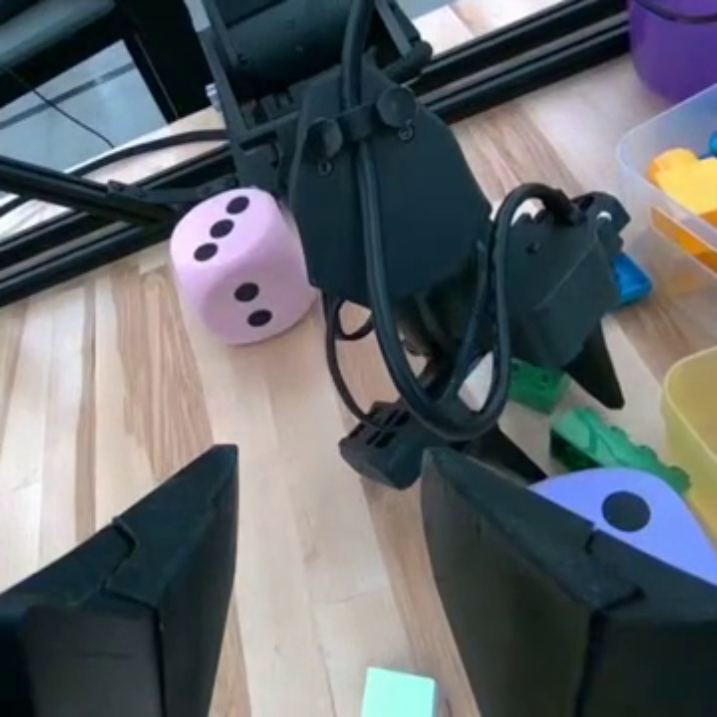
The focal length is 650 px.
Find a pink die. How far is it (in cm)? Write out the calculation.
Pixel: (245, 289)
Opposite edges: (215, 195), (263, 337)
Apparent size = √((263 − 215)² + (337 − 195)²) = 150 px
Real size ≈ 10.3 cm
Depth = focal length × real size ÷ apparent size = 650 × 10.3 ÷ 150 = 44.6 cm
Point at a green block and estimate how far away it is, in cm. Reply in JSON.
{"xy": [592, 445], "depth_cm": 32.0}
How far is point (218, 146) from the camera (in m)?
0.62
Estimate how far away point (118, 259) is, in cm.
58.5
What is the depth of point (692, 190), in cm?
34.0
